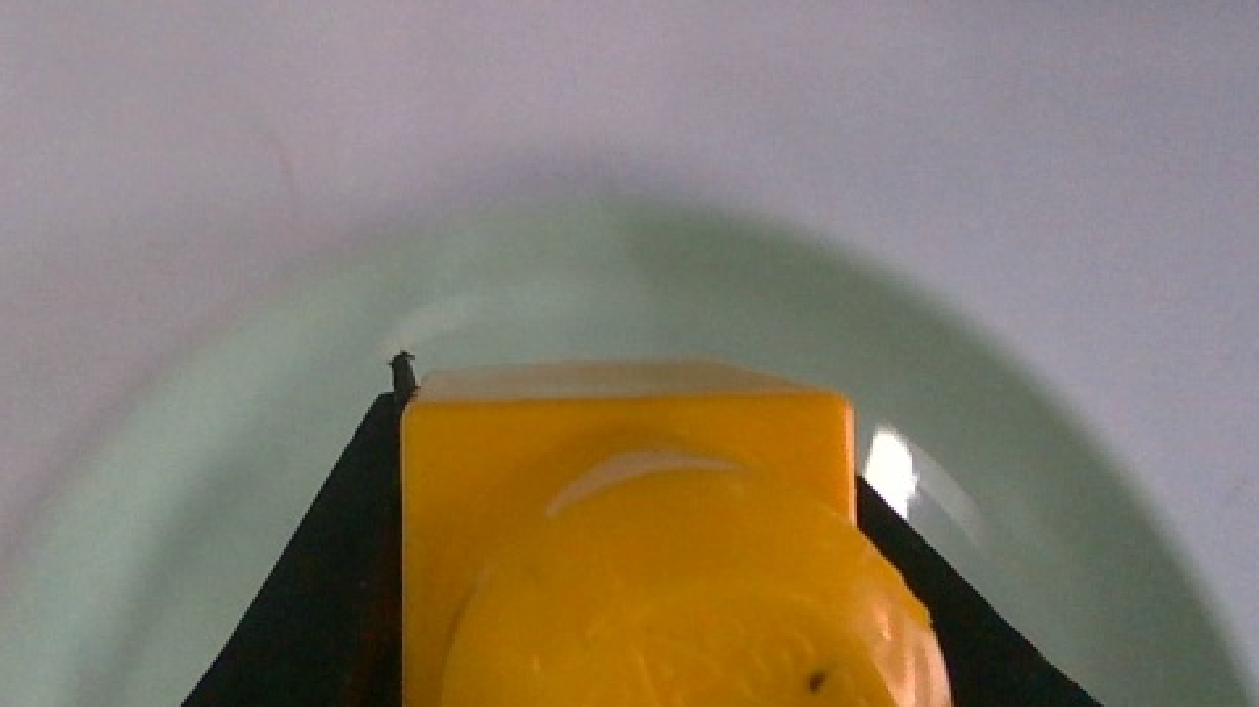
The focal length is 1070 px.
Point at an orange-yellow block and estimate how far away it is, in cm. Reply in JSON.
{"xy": [653, 611], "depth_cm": 6.1}
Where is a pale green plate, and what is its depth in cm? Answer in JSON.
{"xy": [145, 563], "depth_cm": 15.6}
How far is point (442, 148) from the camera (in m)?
0.192
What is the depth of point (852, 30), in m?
0.213
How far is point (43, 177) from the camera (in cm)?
18.4
